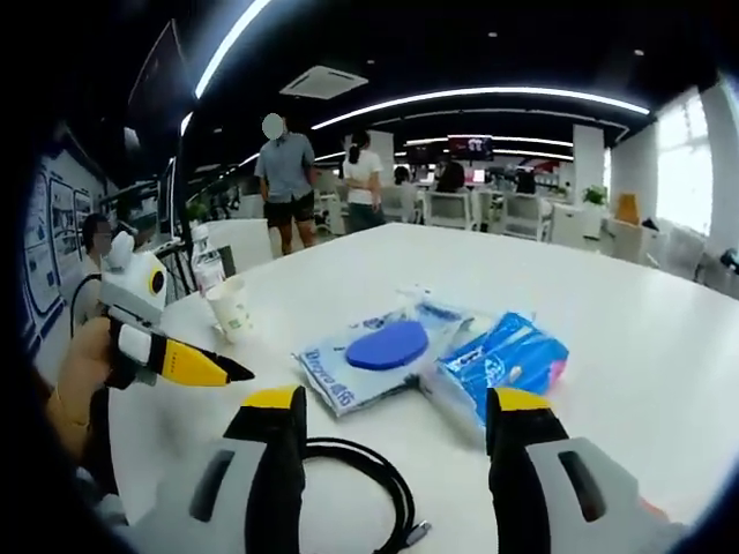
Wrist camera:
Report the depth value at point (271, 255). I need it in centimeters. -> 199.9
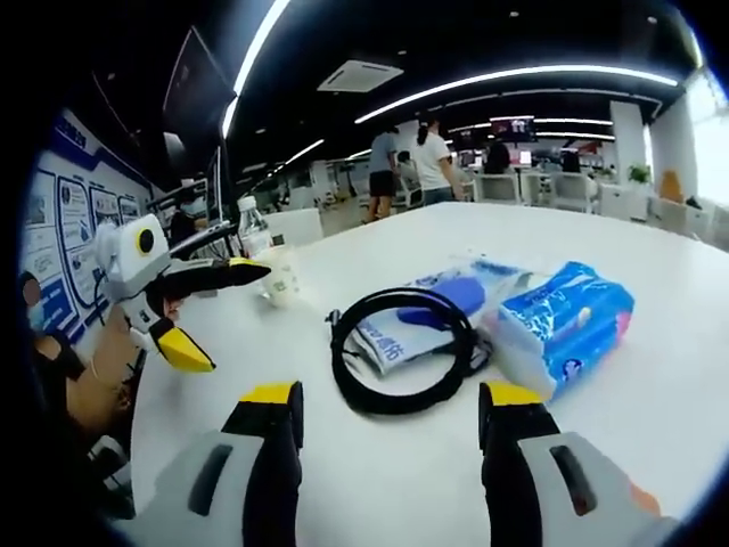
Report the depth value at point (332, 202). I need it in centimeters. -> 494.8
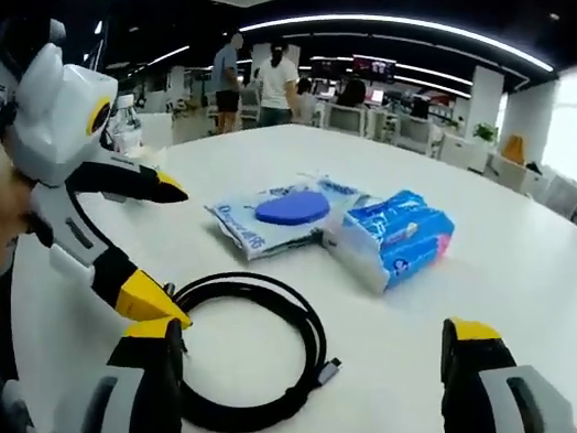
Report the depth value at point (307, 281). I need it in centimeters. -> 23.1
